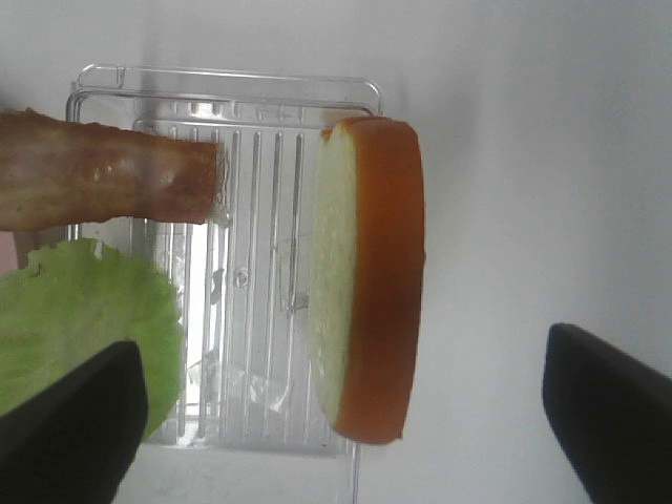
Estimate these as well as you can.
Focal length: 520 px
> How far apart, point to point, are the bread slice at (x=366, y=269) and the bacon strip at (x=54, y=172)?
around 5.5 in
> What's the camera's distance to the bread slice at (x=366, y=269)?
around 5.5 in
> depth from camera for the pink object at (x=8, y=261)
around 10.2 in
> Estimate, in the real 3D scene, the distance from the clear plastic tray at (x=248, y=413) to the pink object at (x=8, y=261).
around 5.6 in
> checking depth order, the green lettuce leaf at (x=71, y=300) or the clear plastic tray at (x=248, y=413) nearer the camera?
the green lettuce leaf
